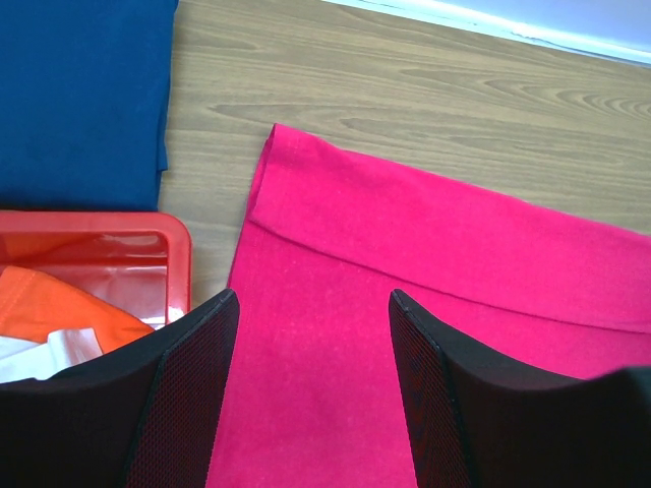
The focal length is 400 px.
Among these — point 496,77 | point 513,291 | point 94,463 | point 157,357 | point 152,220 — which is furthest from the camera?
point 496,77

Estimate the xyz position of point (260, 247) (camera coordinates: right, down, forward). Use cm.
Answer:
(-5.6, -0.1, 33.4)

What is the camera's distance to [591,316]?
1.254 feet

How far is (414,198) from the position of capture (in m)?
0.371

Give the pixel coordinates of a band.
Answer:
[436, 243]

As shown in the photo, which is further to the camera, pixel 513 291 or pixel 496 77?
pixel 496 77

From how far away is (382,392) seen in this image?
32.7 centimetres

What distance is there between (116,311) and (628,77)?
1.999 ft

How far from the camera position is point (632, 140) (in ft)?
1.494

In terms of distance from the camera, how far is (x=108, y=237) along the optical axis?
0.827 feet

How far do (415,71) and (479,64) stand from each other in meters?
0.080

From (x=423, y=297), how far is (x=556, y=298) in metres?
0.137

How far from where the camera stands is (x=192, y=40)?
372 mm

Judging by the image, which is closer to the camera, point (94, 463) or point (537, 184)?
point (94, 463)

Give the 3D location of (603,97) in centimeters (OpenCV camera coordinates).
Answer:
(32.4, -17.9, 46.3)

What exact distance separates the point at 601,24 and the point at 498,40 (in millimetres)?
133

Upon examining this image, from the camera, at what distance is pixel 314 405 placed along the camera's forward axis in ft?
1.029

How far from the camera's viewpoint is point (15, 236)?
0.788ft
